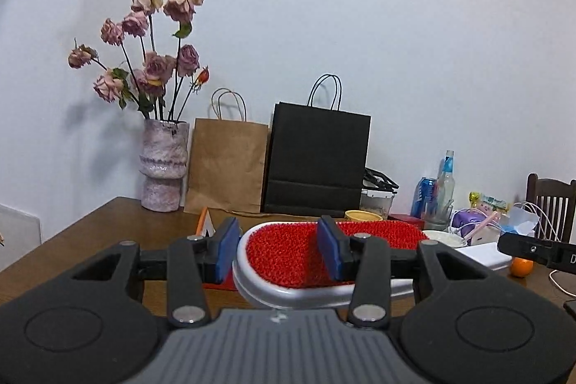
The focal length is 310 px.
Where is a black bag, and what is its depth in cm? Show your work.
Pixel: (317, 147)
Edges: (270, 139), (367, 152)
Apparent size = sqrt((367 - 270)**2 + (152 - 139)**2) = 98 px
Actual size ~ 26.4 cm
Distance from the camera = focal length * actual size / apparent size = 310 * 26.4 / 98 = 83.5 cm
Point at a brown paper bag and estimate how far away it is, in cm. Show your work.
Pixel: (227, 155)
Edges: (191, 148), (265, 156)
Apparent size = sqrt((265 - 191)**2 + (156 - 148)**2) = 74 px
Actual size ~ 21.2 cm
Distance from the camera = focal length * actual size / apparent size = 310 * 21.2 / 74 = 88.8 cm
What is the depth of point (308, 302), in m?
0.129
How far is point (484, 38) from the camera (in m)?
0.951
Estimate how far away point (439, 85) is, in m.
0.942
